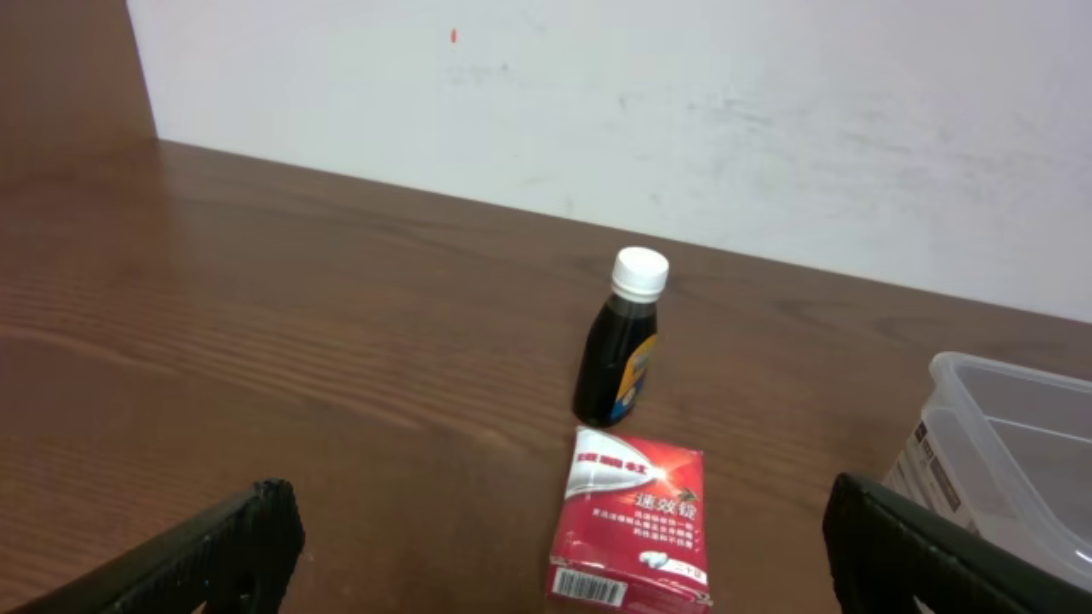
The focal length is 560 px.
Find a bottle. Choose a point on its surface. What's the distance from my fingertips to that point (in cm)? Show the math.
Where the fingertips would meet: pixel (545, 504), depth ≈ 9.5 cm
Bottle: pixel (620, 343), depth ≈ 32.2 cm
Ahead = object depth - fingertip depth = 32.2 - 9.5 = 22.7 cm
Right of the fingertips ≈ 4.1 cm
Down from the fingertips ≈ -1.3 cm
Distance = sqrt(ahead^2 + right^2 + down^2) = sqrt(22.7^2 + 4.1^2 + (-1.3)^2) = 23.1 cm
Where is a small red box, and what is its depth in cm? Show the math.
Position in the image: (627, 555)
Edge pixels: (562, 511), (703, 538)
Size in pixels = sqrt((703 - 562)^2 + (538 - 511)^2) = 144 px
Physical size ≈ 6.4 cm
Depth = focal length * physical size / size in pixels = 560 * 6.4 / 144 = 24.9 cm
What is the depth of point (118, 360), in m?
0.34
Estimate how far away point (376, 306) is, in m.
0.43
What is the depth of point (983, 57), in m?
0.47
